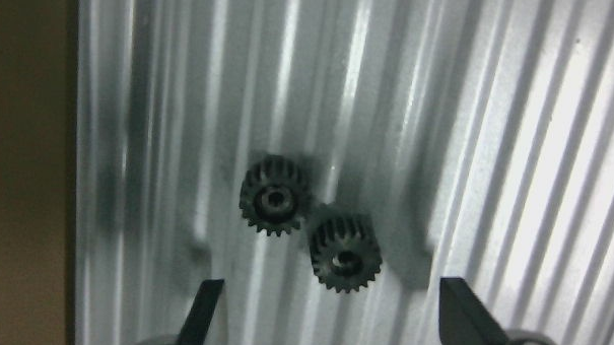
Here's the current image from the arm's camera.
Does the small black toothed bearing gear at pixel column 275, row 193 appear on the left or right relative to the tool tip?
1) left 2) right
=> 1)
